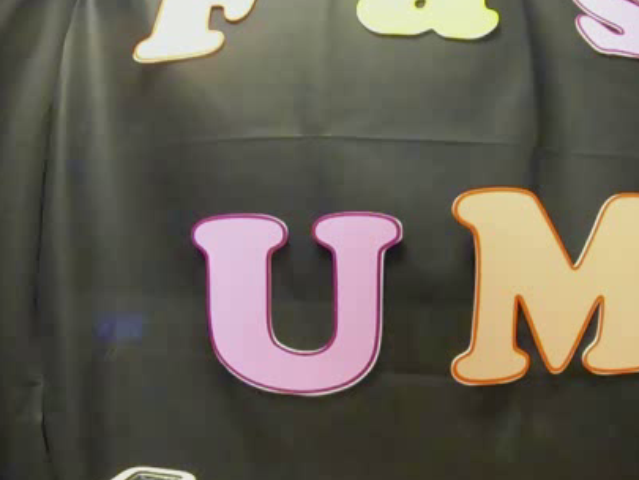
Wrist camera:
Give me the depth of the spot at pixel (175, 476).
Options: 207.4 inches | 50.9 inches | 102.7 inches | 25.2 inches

25.2 inches

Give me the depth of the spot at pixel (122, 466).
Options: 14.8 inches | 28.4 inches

28.4 inches

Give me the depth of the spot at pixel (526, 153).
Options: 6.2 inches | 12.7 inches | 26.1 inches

26.1 inches

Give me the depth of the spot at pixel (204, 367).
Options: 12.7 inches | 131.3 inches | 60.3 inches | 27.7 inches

27.7 inches

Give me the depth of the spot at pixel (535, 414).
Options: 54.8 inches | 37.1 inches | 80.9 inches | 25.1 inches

25.1 inches

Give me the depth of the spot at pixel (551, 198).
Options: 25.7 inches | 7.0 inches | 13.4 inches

25.7 inches

